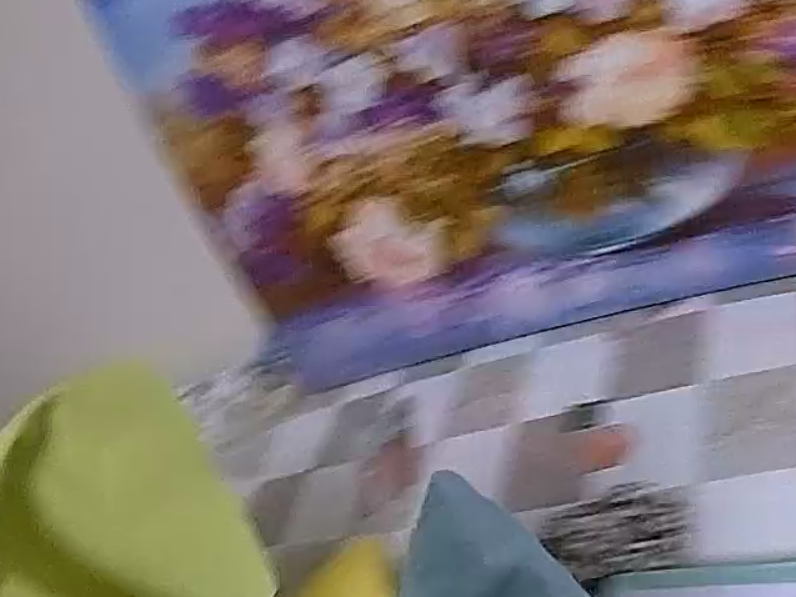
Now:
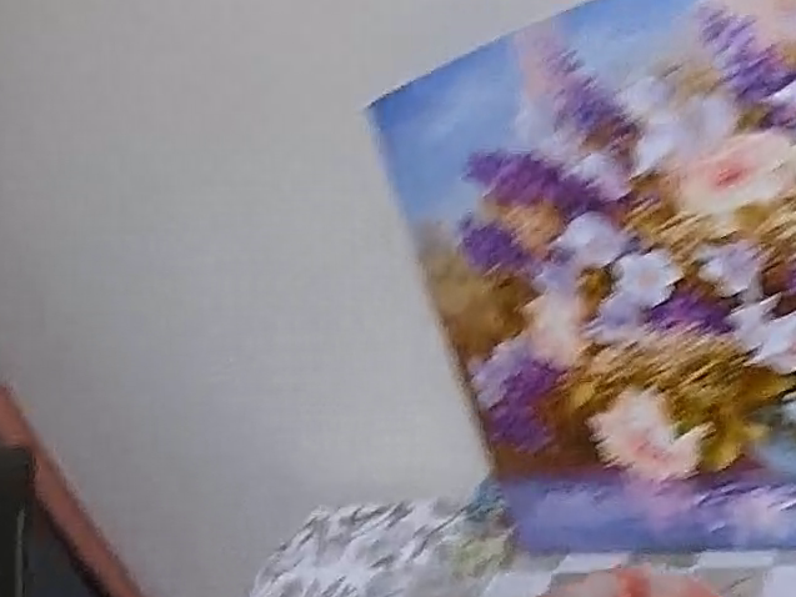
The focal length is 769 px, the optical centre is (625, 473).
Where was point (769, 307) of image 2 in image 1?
[473, 84]
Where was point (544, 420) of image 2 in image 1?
[292, 252]
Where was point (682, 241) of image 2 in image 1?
[377, 40]
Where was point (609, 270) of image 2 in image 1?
[315, 87]
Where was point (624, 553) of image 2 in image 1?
[400, 371]
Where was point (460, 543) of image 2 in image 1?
[249, 400]
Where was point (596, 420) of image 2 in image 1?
[337, 239]
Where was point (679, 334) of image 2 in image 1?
[392, 132]
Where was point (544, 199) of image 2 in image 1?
[247, 35]
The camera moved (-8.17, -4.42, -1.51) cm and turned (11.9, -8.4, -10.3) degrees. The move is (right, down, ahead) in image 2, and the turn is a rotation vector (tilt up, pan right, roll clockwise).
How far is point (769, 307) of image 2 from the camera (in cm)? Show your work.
In image 1: (473, 84)
Lens distortion: too large to triangulate
Depth by eye: about 46.7 cm
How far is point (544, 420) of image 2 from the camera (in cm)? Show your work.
In image 1: (292, 252)
Lens distortion: too large to triangulate
Depth by eye: about 58.5 cm
